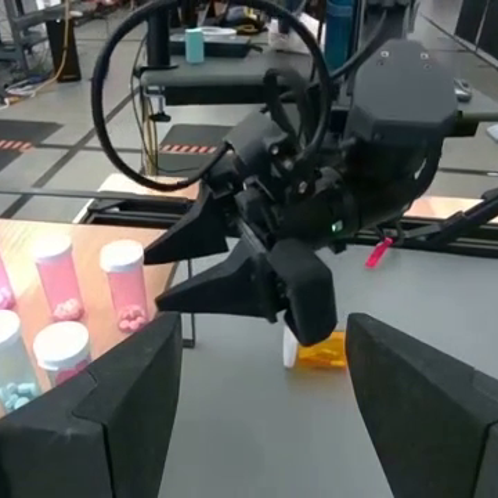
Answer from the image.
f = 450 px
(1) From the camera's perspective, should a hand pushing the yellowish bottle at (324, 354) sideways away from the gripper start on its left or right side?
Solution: left
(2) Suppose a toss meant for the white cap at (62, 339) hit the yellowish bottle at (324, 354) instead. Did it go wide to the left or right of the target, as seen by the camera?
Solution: right
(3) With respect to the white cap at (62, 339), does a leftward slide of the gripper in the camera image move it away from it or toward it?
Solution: toward it
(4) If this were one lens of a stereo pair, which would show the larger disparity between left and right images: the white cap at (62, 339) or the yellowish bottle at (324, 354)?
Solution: the white cap
